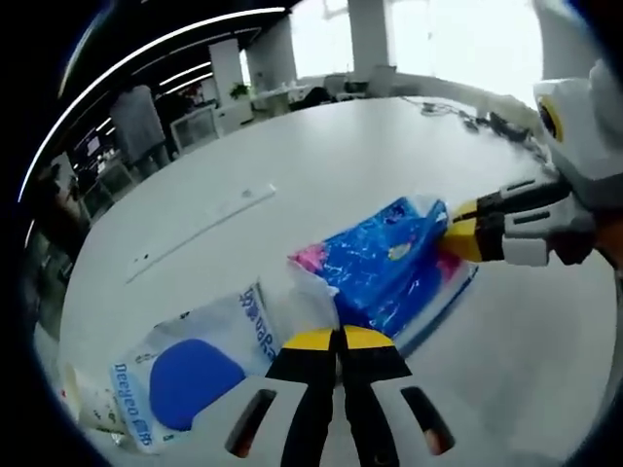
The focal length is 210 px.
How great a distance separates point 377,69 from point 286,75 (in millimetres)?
2938

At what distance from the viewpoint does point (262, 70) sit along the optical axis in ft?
11.644

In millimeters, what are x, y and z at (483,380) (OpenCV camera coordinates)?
(115, 107, 97)

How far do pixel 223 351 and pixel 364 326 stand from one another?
11.1 centimetres

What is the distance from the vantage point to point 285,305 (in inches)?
6.56

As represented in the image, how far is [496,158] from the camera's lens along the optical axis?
35.3cm

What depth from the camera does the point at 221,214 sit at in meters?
0.270

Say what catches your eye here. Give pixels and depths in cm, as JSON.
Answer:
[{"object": "white counter", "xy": [292, 165], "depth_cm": 35.0}]

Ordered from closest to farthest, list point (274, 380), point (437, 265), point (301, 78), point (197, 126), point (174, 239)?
point (274, 380) < point (437, 265) < point (174, 239) < point (197, 126) < point (301, 78)

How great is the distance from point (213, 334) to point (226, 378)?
0.041 meters

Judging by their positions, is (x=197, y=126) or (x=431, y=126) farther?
(x=197, y=126)

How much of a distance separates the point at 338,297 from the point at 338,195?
178mm

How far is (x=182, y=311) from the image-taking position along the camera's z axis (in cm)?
16.3

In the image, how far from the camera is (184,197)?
0.336 m

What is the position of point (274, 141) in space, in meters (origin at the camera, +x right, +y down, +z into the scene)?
(-0.147, -0.252, 0.473)

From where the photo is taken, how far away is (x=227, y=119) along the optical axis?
2.296m

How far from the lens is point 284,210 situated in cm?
25.8

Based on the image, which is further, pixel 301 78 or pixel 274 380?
pixel 301 78
